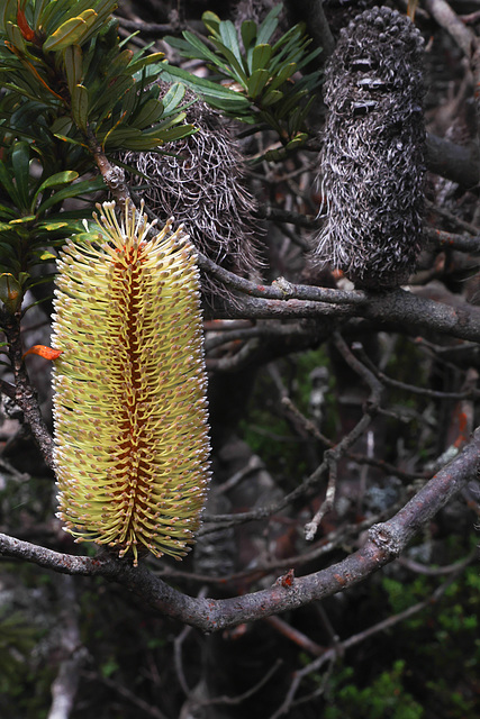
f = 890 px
(1) What's the minimum gripper opening that fits around the grey fibrous seed cone seen at 373,151? (in inches)
Solution: 1.8 inches
(2) From where this photo was taken, how far away is the grey fibrous seed cone seen at 373,151? (in inches)
Solution: 16.4 inches
(3) The length of the grey fibrous seed cone seen at 373,151 is what? (in inches)
Solution: 5.2 inches
(4) How much distance lies between the dark green leaf seen at 21,171 and the grey fibrous seed cone seen at 373,151, point to point? (in inches)
Solution: 6.4 inches
